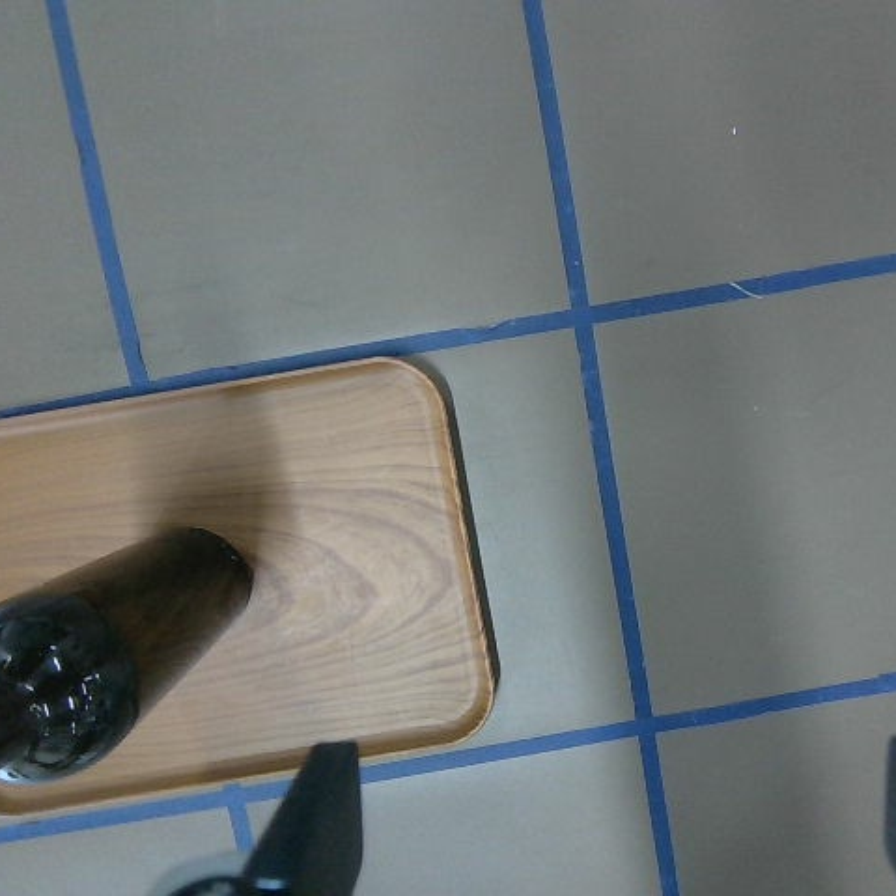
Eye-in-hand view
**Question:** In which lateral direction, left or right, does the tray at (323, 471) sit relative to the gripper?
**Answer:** Easy: left.

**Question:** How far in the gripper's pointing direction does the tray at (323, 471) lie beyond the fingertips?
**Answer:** Still 320 millimeters.

